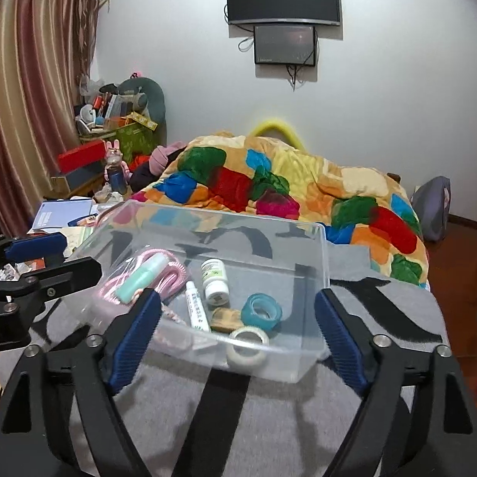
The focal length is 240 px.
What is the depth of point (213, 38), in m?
1.258
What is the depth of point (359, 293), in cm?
26.1
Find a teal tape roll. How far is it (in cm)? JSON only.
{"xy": [261, 311], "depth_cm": 23.0}
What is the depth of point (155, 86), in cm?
151.4
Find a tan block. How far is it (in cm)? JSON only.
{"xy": [226, 320], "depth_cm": 22.6}
